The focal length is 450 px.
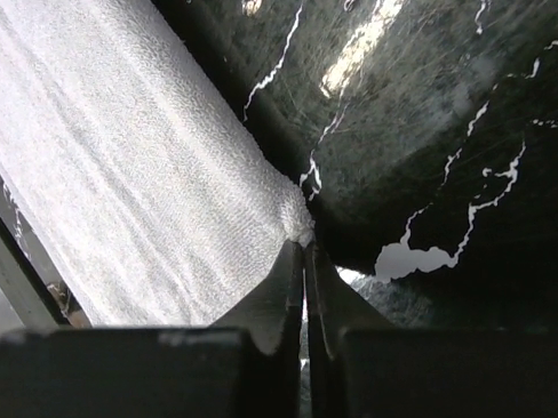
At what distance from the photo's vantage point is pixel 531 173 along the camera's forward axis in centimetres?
9.4

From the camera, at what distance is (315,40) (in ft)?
0.392

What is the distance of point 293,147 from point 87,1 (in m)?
0.095

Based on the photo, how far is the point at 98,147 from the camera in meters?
0.204

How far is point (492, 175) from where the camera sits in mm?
101

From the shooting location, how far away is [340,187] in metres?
0.134

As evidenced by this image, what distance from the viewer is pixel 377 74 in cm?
11.1

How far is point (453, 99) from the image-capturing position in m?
0.100

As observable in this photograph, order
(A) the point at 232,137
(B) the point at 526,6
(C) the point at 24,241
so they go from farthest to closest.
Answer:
(C) the point at 24,241
(A) the point at 232,137
(B) the point at 526,6

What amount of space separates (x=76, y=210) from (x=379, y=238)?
0.599ft

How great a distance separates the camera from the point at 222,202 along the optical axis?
157 mm

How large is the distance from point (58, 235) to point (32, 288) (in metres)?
0.219

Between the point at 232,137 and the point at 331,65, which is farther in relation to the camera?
the point at 232,137

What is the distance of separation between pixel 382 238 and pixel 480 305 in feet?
0.106

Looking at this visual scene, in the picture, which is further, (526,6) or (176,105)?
(176,105)

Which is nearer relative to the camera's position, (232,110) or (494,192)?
(494,192)

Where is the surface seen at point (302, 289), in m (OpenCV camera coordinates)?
(0.006, 0.019, 0.108)

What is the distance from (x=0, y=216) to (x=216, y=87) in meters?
0.375

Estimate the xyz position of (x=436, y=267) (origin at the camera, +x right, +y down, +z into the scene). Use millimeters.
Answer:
(44, 16, 122)

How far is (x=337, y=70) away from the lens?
4.65 inches

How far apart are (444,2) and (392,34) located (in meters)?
0.014

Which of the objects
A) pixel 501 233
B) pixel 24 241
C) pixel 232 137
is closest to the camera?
pixel 501 233

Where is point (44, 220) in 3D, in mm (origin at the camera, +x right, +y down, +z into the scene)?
(-147, 7, 290)
